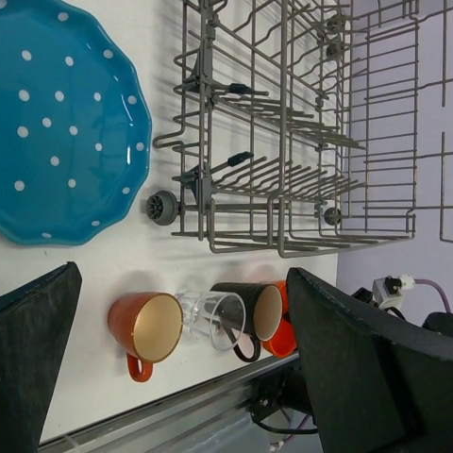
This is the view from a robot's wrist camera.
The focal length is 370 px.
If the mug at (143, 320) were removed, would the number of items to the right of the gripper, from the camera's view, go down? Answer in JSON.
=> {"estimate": "no"}
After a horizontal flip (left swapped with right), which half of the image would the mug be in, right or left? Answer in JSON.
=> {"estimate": "right"}
